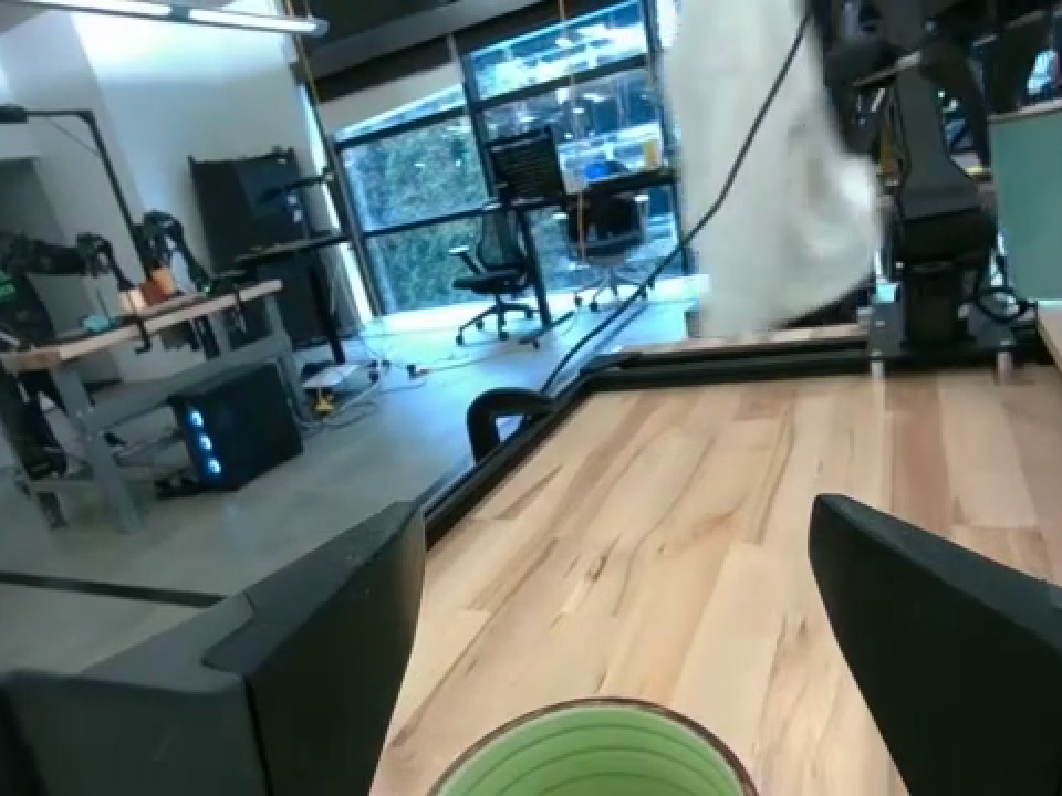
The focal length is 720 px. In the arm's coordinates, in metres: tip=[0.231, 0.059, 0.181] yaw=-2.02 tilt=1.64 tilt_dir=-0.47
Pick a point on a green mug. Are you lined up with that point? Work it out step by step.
Green mug: pixel (591, 748)
Spot straight below the gripper: below the image
Error right in the image ≈ -0.016 m
Error up in the image ≈ 0.071 m
Image right, in the arm's axes = (cos(yaw), sin(yaw)) = (cos(-2.02), sin(-2.02)) = (-0.434, -0.901)
Image up, in the arm's axes = (-sin(yaw), cos(yaw)) = (0.901, -0.434)
Move = error right × image right + error up × image up = -0.016 × (-0.434, -0.901) + 0.071 × (0.901, -0.434) = (0.071, -0.016) m
New position = tip + move = (0.231, 0.059) + (0.071, -0.016) = (0.302, 0.043) m
Length of the move = √(0.071² + (-0.016)²) = 0.073 m
Lined up (within 0.02 m)? 0.073 ≥ 0.02, so no
